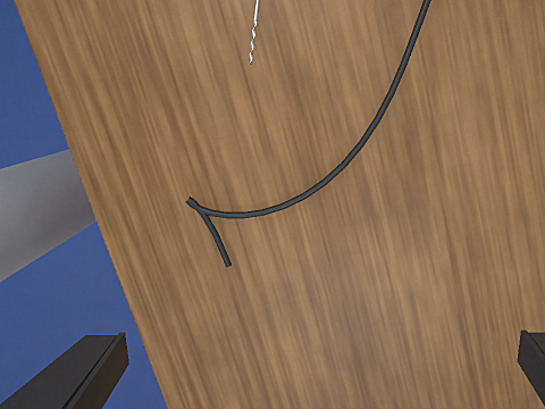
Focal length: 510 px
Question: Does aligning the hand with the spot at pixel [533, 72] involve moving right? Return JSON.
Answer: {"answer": true}

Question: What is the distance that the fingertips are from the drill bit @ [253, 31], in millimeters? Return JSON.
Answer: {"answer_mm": 286}

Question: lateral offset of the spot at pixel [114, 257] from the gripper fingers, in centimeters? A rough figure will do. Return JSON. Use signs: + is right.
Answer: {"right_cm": -17}

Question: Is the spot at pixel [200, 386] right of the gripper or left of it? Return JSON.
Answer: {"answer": "left"}

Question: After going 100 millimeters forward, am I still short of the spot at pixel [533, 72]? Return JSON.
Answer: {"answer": true}

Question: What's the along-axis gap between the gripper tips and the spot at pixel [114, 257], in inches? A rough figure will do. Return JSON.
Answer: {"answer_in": 10}

